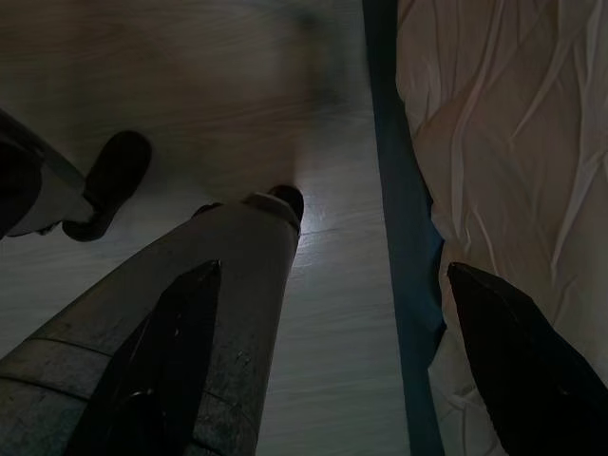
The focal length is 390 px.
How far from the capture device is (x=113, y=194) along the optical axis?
57.4cm

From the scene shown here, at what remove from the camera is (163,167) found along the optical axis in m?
0.602

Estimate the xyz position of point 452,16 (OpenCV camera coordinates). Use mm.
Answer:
(115, -156, 290)

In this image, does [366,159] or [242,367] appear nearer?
[242,367]

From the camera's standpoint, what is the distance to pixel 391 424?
0.693 meters

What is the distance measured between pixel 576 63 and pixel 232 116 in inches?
18.55

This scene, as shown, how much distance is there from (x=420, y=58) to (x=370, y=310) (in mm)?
428

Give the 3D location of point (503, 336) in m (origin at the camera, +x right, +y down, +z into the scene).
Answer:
(0.044, 0.026, 0.084)

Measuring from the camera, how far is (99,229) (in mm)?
580

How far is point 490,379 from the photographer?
0.292 ft

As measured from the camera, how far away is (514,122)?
0.251 metres

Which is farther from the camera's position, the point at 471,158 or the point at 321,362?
the point at 321,362

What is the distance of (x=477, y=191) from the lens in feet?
1.026

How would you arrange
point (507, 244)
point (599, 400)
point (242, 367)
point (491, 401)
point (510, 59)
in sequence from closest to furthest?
point (599, 400)
point (491, 401)
point (242, 367)
point (510, 59)
point (507, 244)

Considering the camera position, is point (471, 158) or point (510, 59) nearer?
point (510, 59)

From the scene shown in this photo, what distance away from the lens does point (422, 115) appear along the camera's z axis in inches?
13.80

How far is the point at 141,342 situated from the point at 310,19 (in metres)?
0.588

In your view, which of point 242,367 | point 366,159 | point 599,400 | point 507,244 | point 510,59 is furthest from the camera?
point 366,159

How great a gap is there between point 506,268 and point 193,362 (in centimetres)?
29.7

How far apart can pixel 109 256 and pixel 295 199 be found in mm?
325

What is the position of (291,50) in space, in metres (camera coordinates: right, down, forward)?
(-0.018, -0.255, 0.571)

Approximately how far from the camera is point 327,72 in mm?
579

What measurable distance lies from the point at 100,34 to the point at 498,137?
56.7 cm
